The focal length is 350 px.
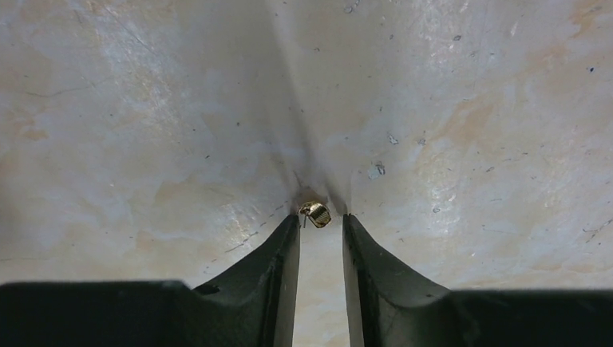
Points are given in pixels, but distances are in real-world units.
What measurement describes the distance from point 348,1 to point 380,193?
0.076 m

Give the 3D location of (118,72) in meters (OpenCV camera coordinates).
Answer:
(-0.058, -0.031, 0.107)

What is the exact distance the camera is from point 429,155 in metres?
0.134

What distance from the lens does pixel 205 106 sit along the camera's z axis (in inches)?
4.57

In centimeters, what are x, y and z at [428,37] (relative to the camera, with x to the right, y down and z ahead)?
(3.8, -4.2, 10.6)

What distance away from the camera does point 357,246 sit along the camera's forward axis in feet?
0.336

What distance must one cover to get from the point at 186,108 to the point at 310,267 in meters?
0.098

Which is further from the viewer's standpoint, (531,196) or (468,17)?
(531,196)

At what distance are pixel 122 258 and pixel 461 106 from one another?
158 mm

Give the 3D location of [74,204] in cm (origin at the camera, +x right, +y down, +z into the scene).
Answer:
(-9.1, 1.2, 13.8)

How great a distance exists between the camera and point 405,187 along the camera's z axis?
0.470ft

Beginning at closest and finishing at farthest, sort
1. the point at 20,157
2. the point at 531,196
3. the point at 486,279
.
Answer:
the point at 20,157
the point at 531,196
the point at 486,279

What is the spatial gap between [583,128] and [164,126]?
15.8cm

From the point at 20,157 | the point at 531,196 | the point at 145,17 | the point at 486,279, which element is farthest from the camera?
the point at 486,279

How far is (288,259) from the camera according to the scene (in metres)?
0.114

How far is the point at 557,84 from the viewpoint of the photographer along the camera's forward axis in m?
0.118

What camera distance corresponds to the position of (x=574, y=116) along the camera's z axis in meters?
0.127

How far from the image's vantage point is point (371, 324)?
0.219 feet

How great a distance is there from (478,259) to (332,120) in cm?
11.8

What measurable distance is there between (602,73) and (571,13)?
0.095 feet

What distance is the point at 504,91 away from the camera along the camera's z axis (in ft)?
0.388

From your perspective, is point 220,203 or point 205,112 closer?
point 205,112
